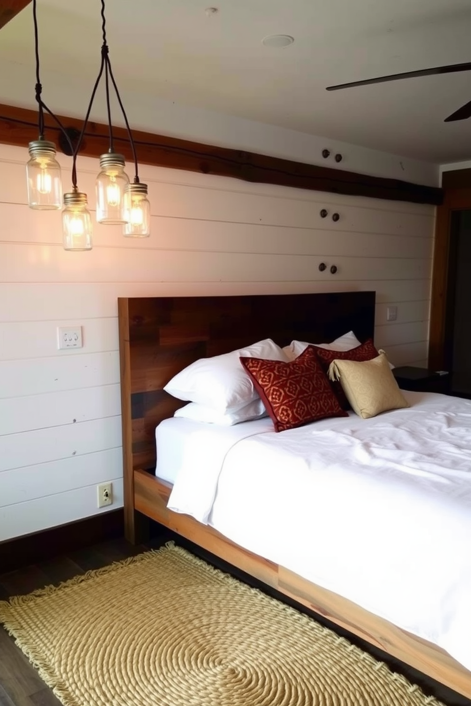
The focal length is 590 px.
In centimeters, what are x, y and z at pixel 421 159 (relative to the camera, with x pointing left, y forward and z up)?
(-145, 455, 151)

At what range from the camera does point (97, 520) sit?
9.82ft

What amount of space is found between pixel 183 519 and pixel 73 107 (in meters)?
1.96

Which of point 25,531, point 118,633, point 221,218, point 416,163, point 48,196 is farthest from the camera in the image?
point 416,163

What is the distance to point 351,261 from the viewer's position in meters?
4.16

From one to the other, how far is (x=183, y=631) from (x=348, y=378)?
144 cm

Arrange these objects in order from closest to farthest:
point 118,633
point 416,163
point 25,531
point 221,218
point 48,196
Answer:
1. point 48,196
2. point 118,633
3. point 25,531
4. point 221,218
5. point 416,163

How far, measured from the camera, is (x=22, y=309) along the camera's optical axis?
2645mm

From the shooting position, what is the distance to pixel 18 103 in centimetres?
256

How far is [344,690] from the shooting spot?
1.96 m

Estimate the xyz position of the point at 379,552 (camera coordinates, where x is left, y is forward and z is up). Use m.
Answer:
(-0.45, 1.85, -0.63)

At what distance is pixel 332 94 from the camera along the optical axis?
2986mm

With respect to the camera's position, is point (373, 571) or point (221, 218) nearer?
point (373, 571)

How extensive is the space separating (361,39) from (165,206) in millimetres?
1236

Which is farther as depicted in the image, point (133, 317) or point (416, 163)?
point (416, 163)

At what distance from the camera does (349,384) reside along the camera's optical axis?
301cm

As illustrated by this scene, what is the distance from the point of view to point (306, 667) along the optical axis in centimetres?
206

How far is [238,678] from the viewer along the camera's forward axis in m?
2.01

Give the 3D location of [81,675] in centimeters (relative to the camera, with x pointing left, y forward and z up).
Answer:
(53, 204, -112)

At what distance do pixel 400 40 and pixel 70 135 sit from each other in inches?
57.9

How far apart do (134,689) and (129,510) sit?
1.13 metres

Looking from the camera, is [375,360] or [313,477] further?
[375,360]

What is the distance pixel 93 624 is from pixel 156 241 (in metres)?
1.82
